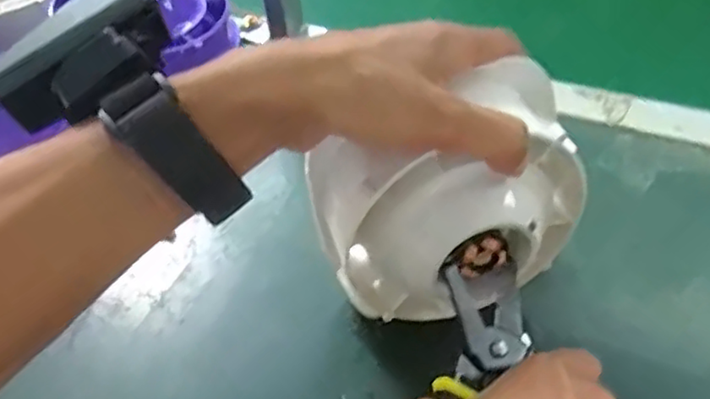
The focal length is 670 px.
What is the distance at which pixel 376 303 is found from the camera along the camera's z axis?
1.210 ft

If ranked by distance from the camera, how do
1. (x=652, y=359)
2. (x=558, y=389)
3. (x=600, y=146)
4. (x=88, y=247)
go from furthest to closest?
(x=600, y=146) > (x=652, y=359) > (x=558, y=389) > (x=88, y=247)

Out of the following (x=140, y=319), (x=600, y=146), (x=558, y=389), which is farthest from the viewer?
(x=600, y=146)

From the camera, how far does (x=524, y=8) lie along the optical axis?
941 mm

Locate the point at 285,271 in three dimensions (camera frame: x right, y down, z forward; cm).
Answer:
(-4.3, 4.5, 42.1)

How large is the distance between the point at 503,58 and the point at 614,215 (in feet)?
0.55

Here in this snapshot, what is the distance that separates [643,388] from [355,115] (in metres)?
0.21

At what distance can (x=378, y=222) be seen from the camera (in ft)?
1.04

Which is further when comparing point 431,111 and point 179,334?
point 179,334

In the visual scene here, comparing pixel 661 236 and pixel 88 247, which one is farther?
pixel 661 236

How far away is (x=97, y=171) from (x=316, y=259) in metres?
0.20

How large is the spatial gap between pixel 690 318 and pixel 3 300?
1.145 ft

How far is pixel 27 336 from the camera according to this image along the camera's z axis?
0.25 metres

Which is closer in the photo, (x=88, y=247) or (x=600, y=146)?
(x=88, y=247)

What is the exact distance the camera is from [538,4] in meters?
0.94

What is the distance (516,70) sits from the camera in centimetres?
33.2

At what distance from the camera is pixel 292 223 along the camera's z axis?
44.4 cm

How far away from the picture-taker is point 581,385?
0.907ft

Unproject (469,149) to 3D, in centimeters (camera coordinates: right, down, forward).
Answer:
(4.8, -2.1, 28.6)

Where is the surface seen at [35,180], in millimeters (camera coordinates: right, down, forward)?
(-109, -7, 231)

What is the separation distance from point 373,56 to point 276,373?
0.642 ft

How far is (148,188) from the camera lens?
25.0cm

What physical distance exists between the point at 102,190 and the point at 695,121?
1.387 feet
